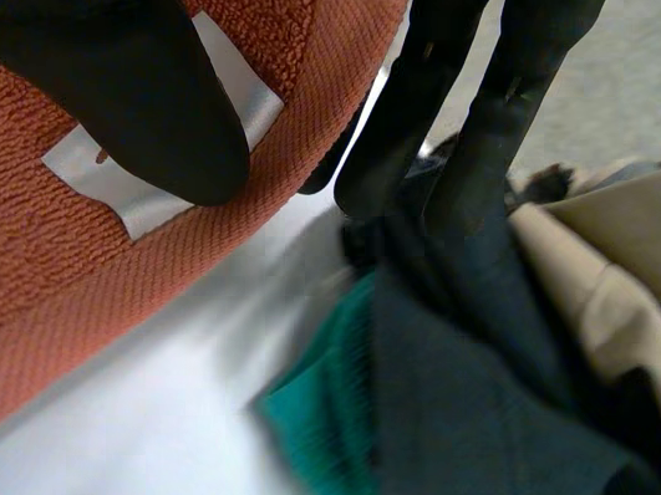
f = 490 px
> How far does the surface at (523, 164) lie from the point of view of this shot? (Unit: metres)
about 0.546m
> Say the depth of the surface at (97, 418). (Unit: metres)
about 0.145m
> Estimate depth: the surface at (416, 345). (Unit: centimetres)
about 14.4cm
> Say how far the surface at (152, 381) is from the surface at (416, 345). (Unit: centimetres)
about 8.9cm
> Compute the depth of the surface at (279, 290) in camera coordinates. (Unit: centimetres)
about 23.8cm
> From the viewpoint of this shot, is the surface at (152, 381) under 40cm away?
yep
